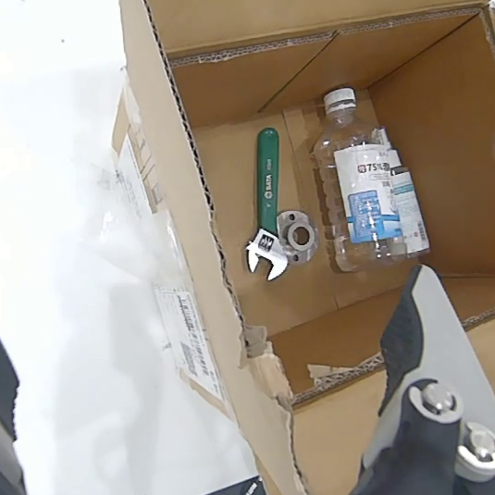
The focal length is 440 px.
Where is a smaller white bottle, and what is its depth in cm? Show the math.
Position in the image: (414, 235)
Edges: (389, 149), (418, 254)
Apparent size = sqrt((418 - 389)^2 + (254 - 149)^2) = 109 px
Physical size ≈ 11.4 cm
Depth = focal length * physical size / apparent size = 440 * 11.4 / 109 = 46.0 cm
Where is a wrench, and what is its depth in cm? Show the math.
Position in the image: (266, 245)
Edges: (258, 134), (269, 280)
Apparent size = sqrt((269 - 258)^2 + (280 - 134)^2) = 146 px
Physical size ≈ 14.8 cm
Depth = focal length * physical size / apparent size = 440 * 14.8 / 146 = 44.6 cm
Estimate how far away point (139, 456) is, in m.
0.409
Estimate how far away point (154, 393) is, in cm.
41.6
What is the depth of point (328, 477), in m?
0.269
